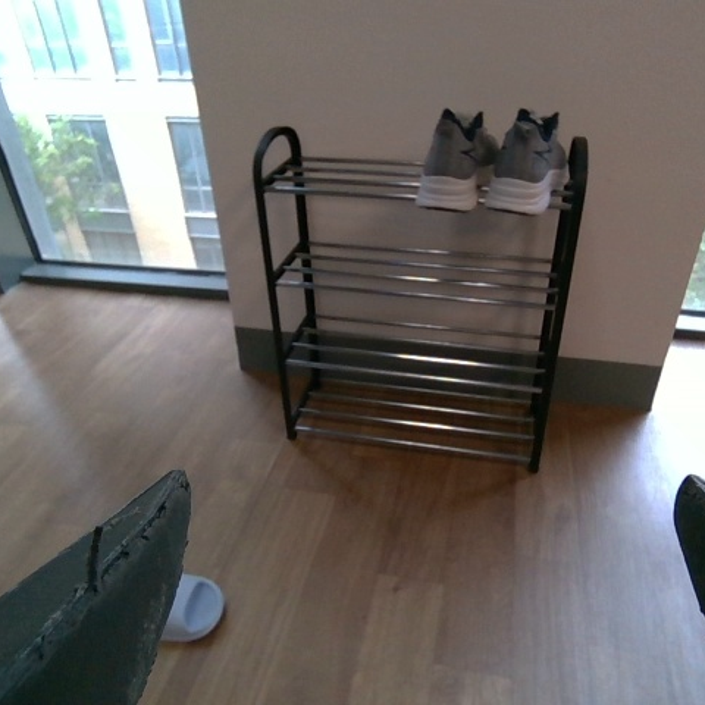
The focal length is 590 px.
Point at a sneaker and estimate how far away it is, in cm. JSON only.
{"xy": [458, 165], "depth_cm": 77.0}
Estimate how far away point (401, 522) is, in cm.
91.5
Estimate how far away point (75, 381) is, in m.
1.251
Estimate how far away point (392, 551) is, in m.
0.869
